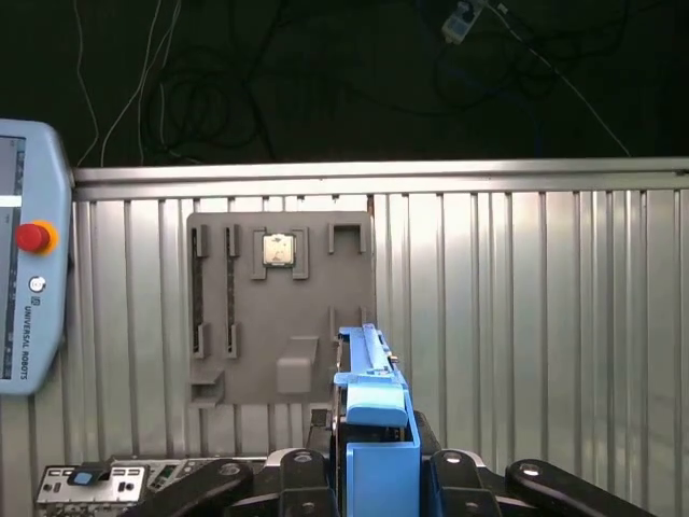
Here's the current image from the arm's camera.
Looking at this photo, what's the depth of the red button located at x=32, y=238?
The depth is 427 millimeters.
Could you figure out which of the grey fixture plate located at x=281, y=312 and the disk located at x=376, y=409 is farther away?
The grey fixture plate is deeper.
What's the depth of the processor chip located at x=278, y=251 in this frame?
It's roughly 466 millimeters from the lens.
